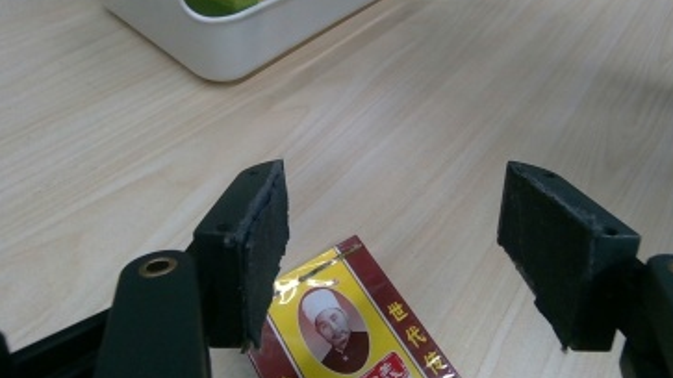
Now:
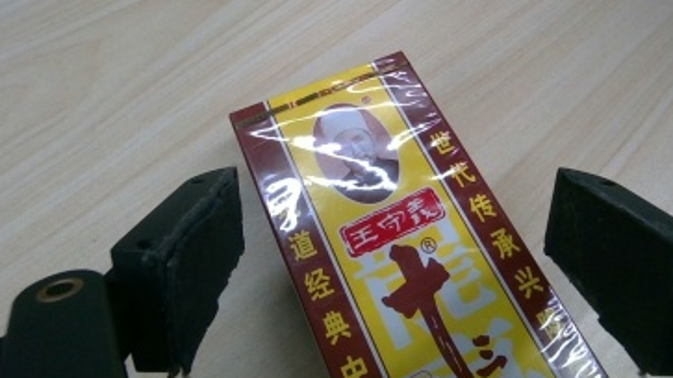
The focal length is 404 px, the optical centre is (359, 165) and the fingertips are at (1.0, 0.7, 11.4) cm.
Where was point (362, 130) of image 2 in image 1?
[336, 308]
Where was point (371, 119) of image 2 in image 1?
[341, 297]
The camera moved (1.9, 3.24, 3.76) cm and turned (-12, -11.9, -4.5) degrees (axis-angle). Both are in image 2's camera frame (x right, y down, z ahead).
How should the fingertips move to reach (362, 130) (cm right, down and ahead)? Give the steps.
Same point in image 1: (336, 308)
Lens distortion: small
Corrected for the turn = (336, 308) rotated by (12, 11.9, 4.5) degrees = (412, 220)
Parallax in y = 220 - 130 = 90 px
Pixels from centre = 220 - 165 = 55 px
Depth = (focal length · move down - pixels from centre · move ahead) / parallax = (404 · 3.24 - 55 · 3.76) / 90 = (1308.96 - 206.8) / 90 = 1102.16 / 90 = 12.2 cm
Right of the camera = (x - centre x) · depth / focal length = (362 - 359) · 12.2 / 404 = 0.1 cm
Down from the camera = (y - centre y) · depth / focal length = (130 - 165) · 12.2 / 404 = -1.1 cm
From the fingertips = (right, down, depth) - fingertips = (0.1, -1.1, 12.2) - (1.0, 0.7, 11.4) = (-0.9, -1.8, 0.8) cm
Between the fingers? maybe
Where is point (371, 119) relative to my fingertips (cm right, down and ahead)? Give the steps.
Same point in image 1: (341, 297)
Lens distortion: small
Corrected for the turn = (341, 297) rotated by (12, 11.9, 4.5) degrees = (418, 210)
Parallax in y = 210 - 119 = 91 px
Pixels from centre = 210 - 165 = 45 px
Depth = (focal length · move down - pixels from centre · move ahead) / parallax = (404 · 3.24 - 45 · 3.76) / 91 = (1308.96 - 169.2) / 91 = 1139.76 / 91 = 12.5 cm
Right of the camera = (x - centre x) · depth / focal length = (371 - 359) · 12.5 / 404 = 0.4 cm
Down from the camera = (y - centre y) · depth / focal length = (119 - 165) · 12.5 / 404 = -1.4 cm
From the fingertips = (right, down, depth) - fingertips = (0.4, -1.4, 12.5) - (1.0, 0.7, 11.4) = (-0.6, -2.1, 1.1) cm
Between the fingers? no
